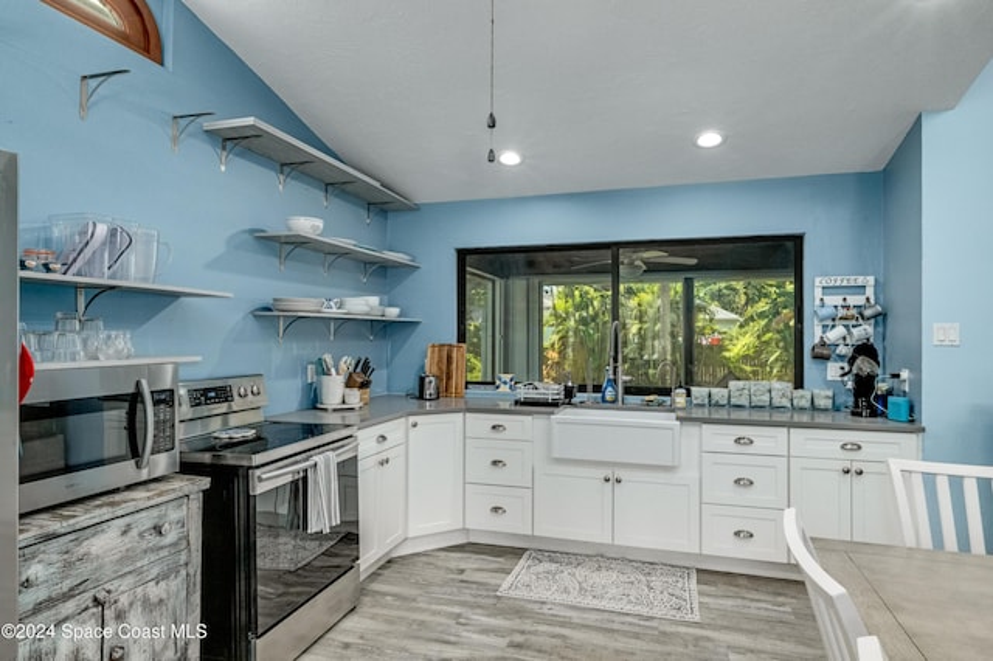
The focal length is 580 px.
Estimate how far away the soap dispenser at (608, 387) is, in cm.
396.0
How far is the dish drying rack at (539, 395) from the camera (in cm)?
386.7
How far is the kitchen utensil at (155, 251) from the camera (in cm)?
218.0
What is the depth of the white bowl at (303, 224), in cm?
301.0
